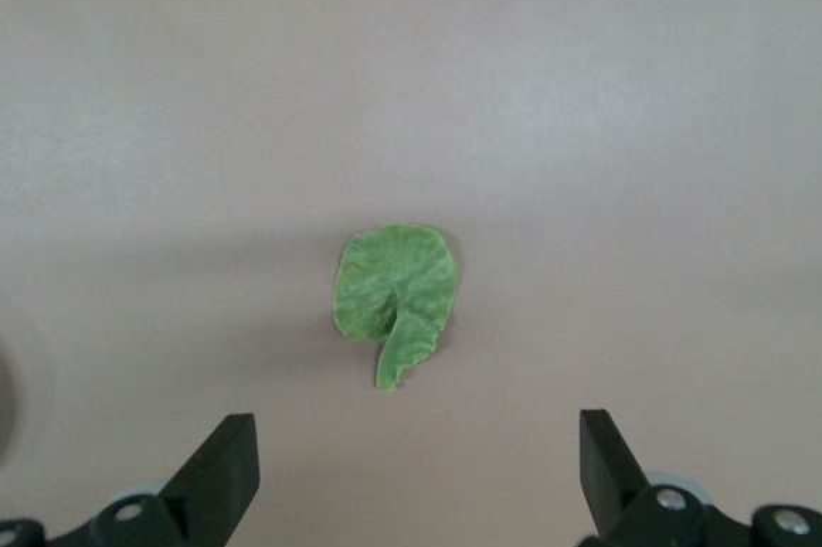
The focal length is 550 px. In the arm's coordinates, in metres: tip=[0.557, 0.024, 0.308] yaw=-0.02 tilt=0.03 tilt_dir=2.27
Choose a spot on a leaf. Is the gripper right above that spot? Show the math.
Leaf: at (394, 291)
Where the gripper would land: (448, 255)
Error right in the picture ≈ -0.047 m
Error up in the picture ≈ -0.031 m
Picture right, in the arm's axes = (cos(yaw), sin(yaw)) = (cos(-0.02), sin(-0.02)) = (1.000, -0.020)
Picture up, in the arm's axes = (-sin(yaw), cos(yaw)) = (0.020, 1.000)
Move = error right * picture right + error up * picture up = -0.047 * (1.000, -0.020) + (-0.031) * (0.020, 1.000) = (-0.048, -0.030) m
New position = tip + move = (0.557, 0.024) + (-0.048, -0.030) = (0.509, -0.006) m
Length of the move = sqrt((-0.048)^2 + (-0.030)^2) = 0.057 m
Lined up (within 0.02 m)? 0.057 >= 0.02, so no
